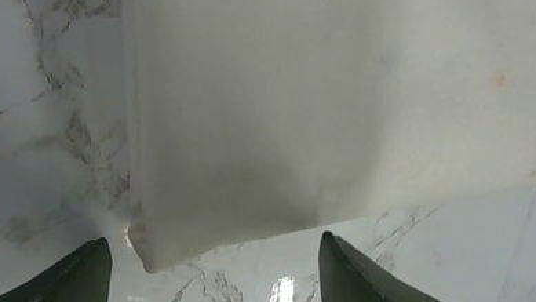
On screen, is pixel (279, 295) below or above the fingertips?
Below.
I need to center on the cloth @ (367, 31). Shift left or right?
Right.
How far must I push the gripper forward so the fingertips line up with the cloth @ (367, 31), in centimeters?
3.5 centimeters.
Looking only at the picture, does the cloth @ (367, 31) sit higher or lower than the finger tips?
Higher.
